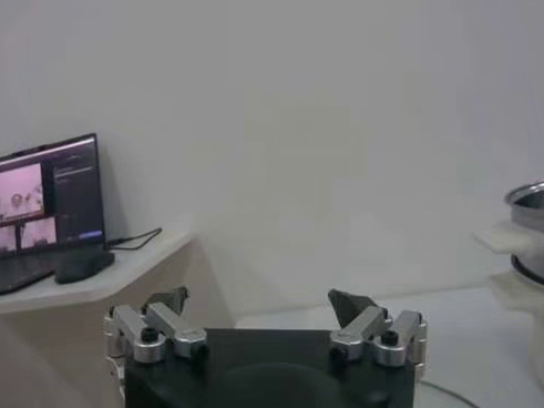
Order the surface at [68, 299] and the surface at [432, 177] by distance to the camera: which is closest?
The surface at [68, 299]
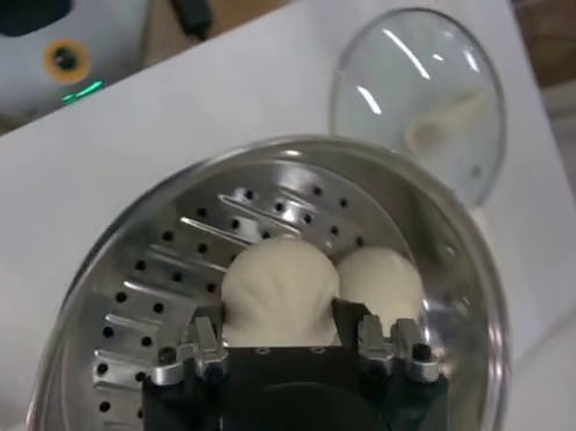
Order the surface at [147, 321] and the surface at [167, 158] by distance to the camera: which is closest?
The surface at [147, 321]
